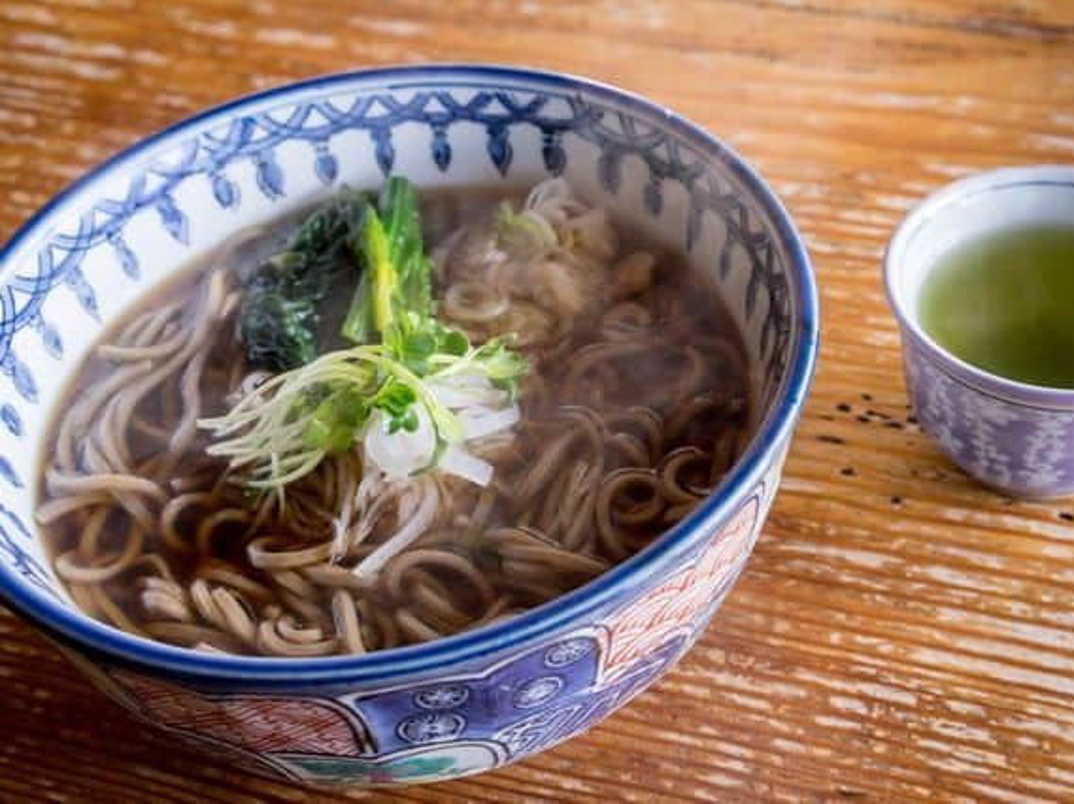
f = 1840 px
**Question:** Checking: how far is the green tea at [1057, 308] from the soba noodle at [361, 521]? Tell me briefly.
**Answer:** They're about 16.7 cm apart.

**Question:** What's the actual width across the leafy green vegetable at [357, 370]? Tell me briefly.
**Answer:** About 5.2 cm, judging by the image.

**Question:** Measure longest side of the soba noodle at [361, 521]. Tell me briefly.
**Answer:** Roughly 14.9 cm at its longest.

